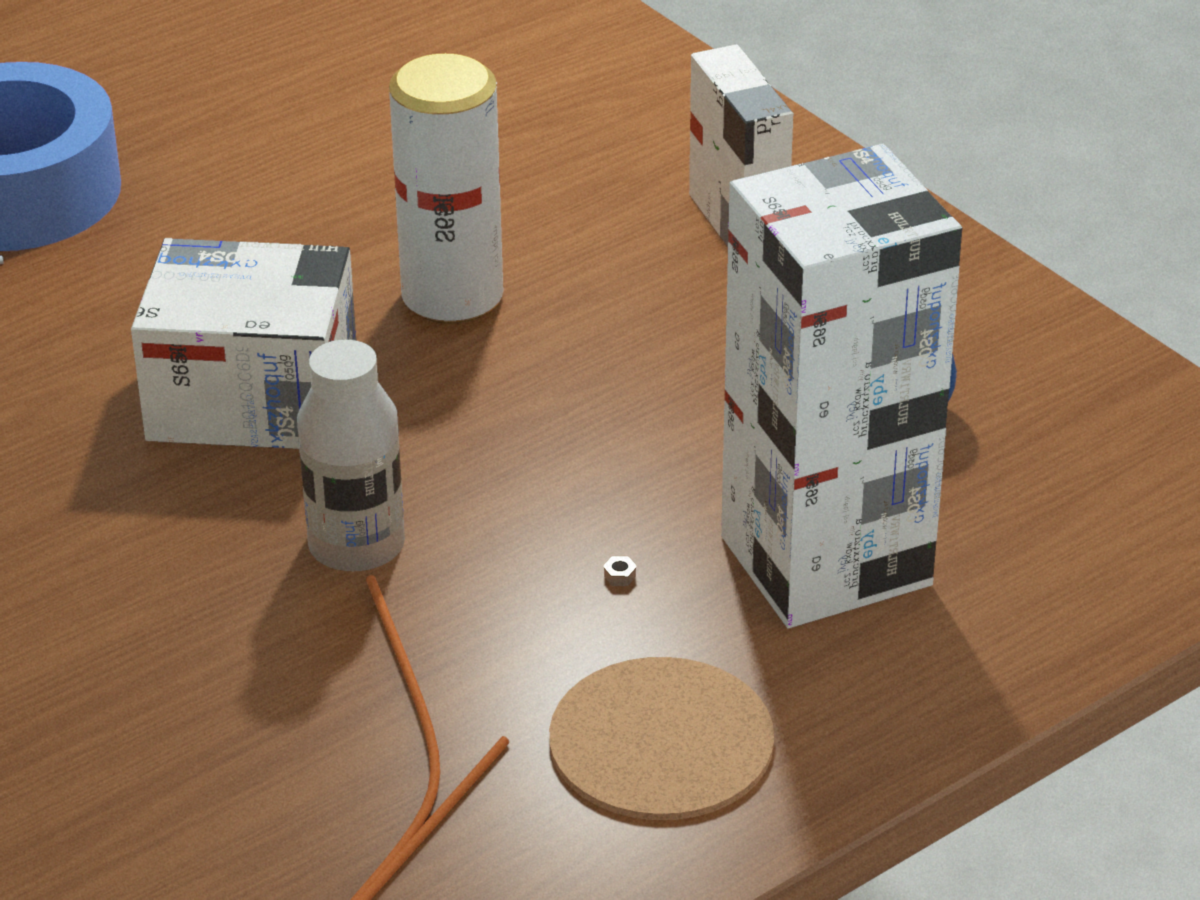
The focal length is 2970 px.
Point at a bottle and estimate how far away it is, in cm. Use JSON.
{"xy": [350, 460], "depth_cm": 134.1}
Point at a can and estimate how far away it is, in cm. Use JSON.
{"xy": [447, 187], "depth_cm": 147.8}
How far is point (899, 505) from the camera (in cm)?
133.0
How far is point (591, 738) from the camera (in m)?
1.288
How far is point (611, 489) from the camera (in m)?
1.428
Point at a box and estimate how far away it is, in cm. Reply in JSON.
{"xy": [836, 380], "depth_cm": 126.9}
